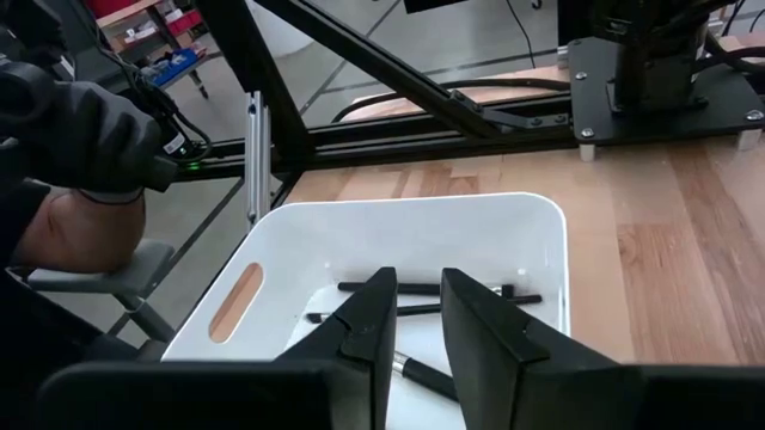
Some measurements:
Input: Give the straight-line distance between the white bin seen at [395, 209] and the tool tip.
Output: ~6in.
